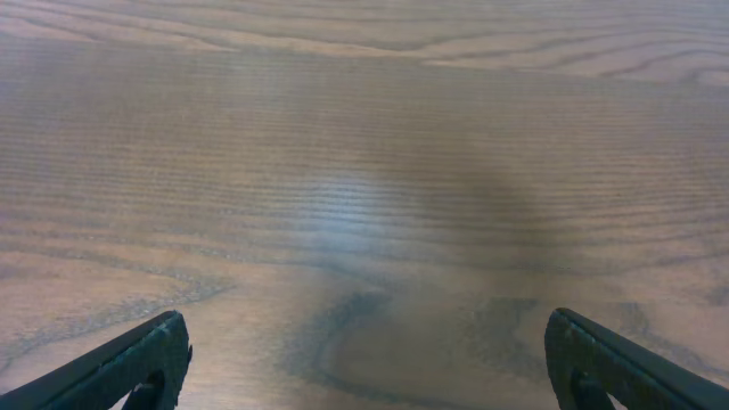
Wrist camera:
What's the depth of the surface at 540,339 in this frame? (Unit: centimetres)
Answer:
About 18.4 cm.
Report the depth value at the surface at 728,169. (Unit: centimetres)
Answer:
About 25.0 cm.
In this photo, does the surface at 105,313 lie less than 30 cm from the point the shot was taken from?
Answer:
Yes.
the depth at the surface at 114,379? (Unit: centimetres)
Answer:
About 6.7 cm.
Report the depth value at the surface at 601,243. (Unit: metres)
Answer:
About 0.215 m.
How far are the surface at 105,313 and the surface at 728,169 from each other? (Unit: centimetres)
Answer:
About 38.9 cm.
